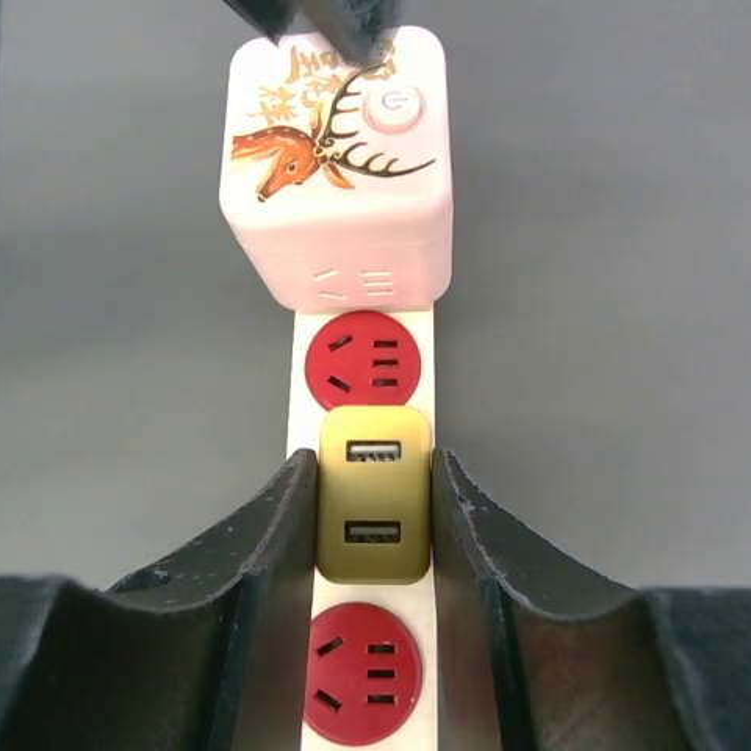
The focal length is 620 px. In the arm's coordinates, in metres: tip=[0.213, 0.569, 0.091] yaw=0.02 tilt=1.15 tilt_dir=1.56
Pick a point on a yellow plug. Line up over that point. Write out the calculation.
Yellow plug: pixel (373, 512)
Spot straight below the gripper: (377, 463)
Error right in the image ≈ -0.001 m
Error up in the image ≈ -0.012 m
Image right, in the arm's axes = (cos(yaw), sin(yaw)) = (cos(0.02), sin(0.02)) = (1.000, 0.020)
Image up, in the arm's axes = (-sin(yaw), cos(yaw)) = (-0.020, 1.000)
Move = error right × image right + error up × image up = -0.001 × (1.000, 0.020) + (-0.012) × (-0.020, 1.000) = (-0.001, -0.012) m
New position = tip + move = (0.213, 0.569) + (-0.001, -0.012) = (0.212, 0.557) m
Length of the move = √((-0.001)² + (-0.012)²) = 0.012 m
Lined up already (within 0.02 m)? 0.012 < 0.02, so yes
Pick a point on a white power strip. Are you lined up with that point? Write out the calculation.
White power strip: pixel (409, 601)
Spot straight below the gripper: (377, 463)
Error right in the image ≈ 0.011 m
Error up in the image ≈ -0.034 m
Image right, in the arm's axes = (cos(yaw), sin(yaw)) = (cos(0.02), sin(0.02)) = (1.000, 0.020)
Image up, in the arm's axes = (-sin(yaw), cos(yaw)) = (-0.020, 1.000)
Move = error right × image right + error up × image up = 0.011 × (1.000, 0.020) + (-0.034) × (-0.020, 1.000) = (0.012, -0.034) m
New position = tip + move = (0.213, 0.569) + (0.012, -0.034) = (0.225, 0.535) m
Length of the move = √(0.012² + (-0.034)²) = 0.036 m
Lined up (within 0.02 m)? 0.036 ≥ 0.02, so no
